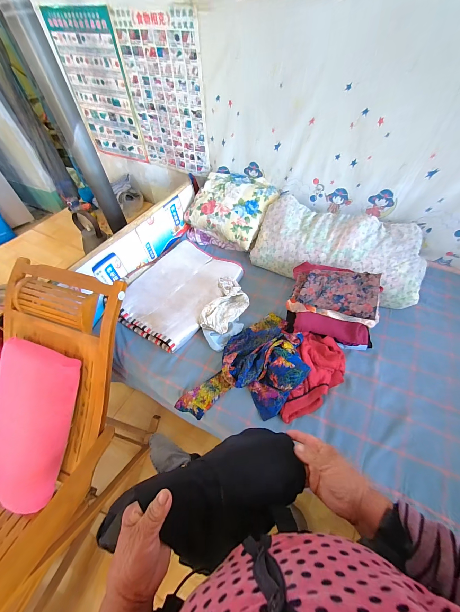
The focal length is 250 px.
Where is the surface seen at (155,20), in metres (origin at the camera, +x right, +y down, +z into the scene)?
(-0.301, -1.155, 1.000)

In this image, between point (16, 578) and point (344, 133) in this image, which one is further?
point (344, 133)

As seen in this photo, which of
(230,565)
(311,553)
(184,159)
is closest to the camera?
(311,553)

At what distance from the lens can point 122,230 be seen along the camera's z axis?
1.049 m

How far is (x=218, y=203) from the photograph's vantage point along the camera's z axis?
1.206 meters

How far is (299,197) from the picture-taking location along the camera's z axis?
4.120 ft

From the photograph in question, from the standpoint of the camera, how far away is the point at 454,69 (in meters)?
0.745

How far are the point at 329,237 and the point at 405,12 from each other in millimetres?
652

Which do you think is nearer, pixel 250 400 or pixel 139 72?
pixel 250 400

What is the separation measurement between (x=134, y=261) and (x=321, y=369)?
2.919ft

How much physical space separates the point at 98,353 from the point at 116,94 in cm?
139.4

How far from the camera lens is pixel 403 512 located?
332 millimetres

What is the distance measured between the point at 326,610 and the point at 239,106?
1422 mm

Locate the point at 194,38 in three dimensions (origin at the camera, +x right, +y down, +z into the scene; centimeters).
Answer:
(-14.0, -106.4, 98.5)

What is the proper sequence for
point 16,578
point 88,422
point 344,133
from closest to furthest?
point 16,578 < point 88,422 < point 344,133

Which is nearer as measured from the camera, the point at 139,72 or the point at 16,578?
the point at 16,578

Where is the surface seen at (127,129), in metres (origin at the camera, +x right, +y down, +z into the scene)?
(-0.597, -1.030, 1.439)

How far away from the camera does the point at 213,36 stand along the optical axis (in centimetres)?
95.4

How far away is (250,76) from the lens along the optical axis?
99.3 centimetres

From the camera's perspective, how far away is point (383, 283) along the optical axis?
0.974m

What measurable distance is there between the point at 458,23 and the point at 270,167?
26.97 inches

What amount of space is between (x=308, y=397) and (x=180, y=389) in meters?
0.434

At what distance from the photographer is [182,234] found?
1.325 m
